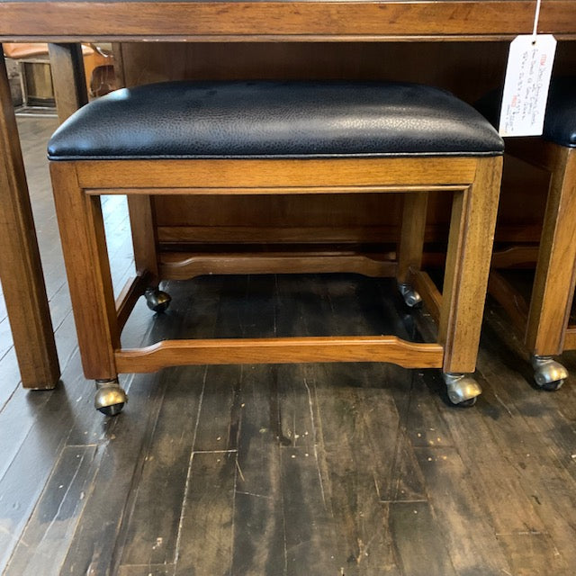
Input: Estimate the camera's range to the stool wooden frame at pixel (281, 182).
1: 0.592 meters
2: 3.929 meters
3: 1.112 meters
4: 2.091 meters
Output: 3
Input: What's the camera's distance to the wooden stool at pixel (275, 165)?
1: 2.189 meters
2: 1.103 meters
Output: 2
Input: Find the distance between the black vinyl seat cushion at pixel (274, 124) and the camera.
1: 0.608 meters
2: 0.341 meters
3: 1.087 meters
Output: 3
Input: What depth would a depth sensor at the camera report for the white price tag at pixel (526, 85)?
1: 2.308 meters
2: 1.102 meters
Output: 2
